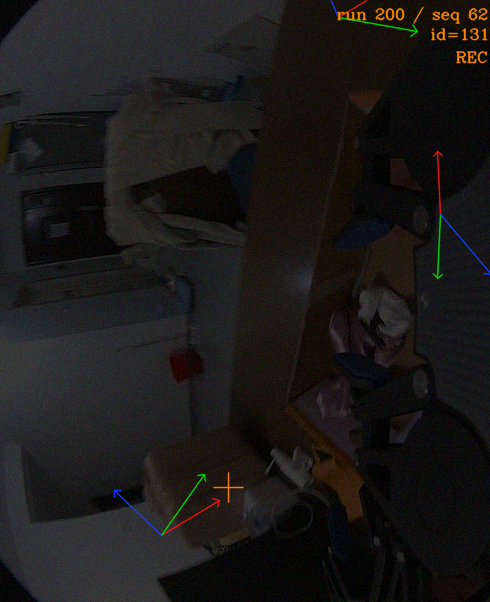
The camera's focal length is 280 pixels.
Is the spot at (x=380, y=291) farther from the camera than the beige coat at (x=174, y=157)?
No.
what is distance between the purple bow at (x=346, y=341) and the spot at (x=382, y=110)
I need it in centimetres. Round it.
22 cm.
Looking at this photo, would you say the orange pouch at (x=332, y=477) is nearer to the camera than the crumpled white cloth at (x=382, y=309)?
No.
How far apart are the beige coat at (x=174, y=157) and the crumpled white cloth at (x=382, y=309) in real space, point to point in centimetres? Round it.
78 cm.
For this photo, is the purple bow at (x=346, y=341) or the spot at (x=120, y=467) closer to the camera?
The purple bow at (x=346, y=341).
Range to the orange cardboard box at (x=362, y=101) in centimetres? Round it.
18 cm.
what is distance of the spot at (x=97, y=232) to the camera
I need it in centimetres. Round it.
363 cm.
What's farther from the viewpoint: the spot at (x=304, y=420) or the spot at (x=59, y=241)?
The spot at (x=59, y=241).
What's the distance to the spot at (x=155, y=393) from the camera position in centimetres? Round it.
284 cm.
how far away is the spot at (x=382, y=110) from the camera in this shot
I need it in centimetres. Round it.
6 cm.
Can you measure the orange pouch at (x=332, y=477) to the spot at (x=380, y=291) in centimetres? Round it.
28 cm.
